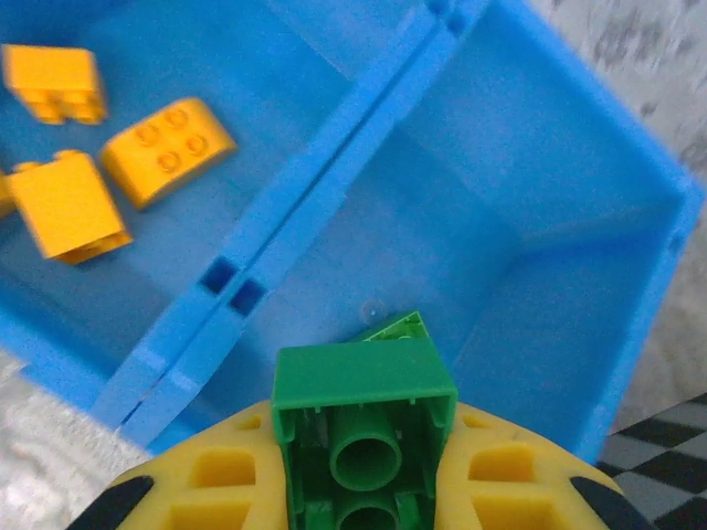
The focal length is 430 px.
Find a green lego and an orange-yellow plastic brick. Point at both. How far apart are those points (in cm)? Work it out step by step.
Green lego: pixel (365, 409), depth ≈ 7.5 cm
Orange-yellow plastic brick: pixel (156, 155), depth ≈ 21.1 cm
Offset across the image ≈ 12.7 cm
Depth offset = 21.1 - 7.5 = 13.6 cm
Straight-line distance = √(offset across the image² + depth offset²) = √(12.7² + 13.6²) = 18.6 cm
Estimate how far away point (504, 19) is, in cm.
17.8
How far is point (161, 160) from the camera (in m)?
0.212
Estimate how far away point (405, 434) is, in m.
0.080
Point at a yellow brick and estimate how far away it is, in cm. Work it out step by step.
Position in the image: (62, 198)
Edges: (45, 164), (91, 257)
Span in pixels = √((91 - 45)² + (257 - 164)²) = 104 px
True span ≈ 4.7 cm
Distance from the camera = focal length · true span / span in pixels = 430 · 4.7 / 104 = 19.4 cm
